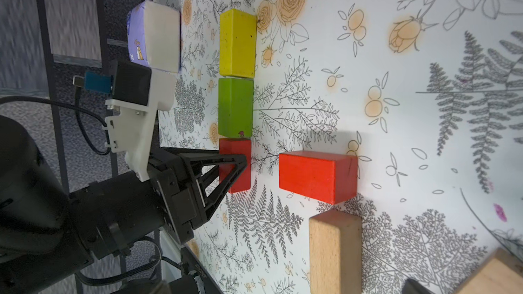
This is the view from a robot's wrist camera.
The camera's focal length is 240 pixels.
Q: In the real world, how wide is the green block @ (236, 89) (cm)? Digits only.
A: 4
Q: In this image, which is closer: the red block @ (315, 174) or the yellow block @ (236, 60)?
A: red block
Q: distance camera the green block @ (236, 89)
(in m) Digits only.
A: 0.26
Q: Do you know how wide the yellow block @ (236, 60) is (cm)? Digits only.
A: 4
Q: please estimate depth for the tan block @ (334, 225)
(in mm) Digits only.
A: 166
